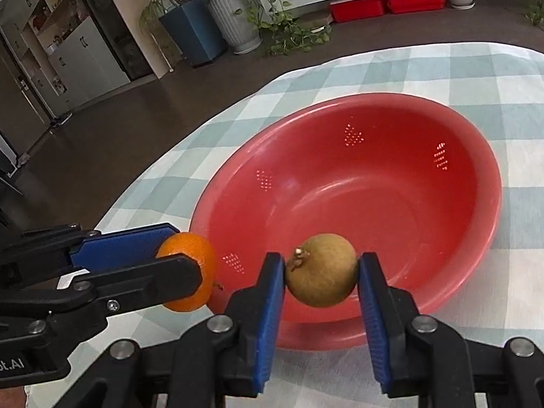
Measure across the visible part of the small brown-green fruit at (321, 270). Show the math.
Physical span: about 2.7 cm
Edges: (321, 233), (321, 308)
Apparent span = 308 - 233 = 75 px
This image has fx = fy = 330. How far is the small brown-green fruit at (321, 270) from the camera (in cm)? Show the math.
Depth = focal length * physical span / apparent span = 330 * 2.7 / 75 = 11.9 cm
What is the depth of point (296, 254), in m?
0.11
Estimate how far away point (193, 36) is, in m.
2.22
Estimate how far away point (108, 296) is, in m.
0.10
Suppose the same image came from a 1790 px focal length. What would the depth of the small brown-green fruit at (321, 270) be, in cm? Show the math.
Depth = focal length * physical span / apparent span = 1790 * 2.7 / 75 = 64.4 cm
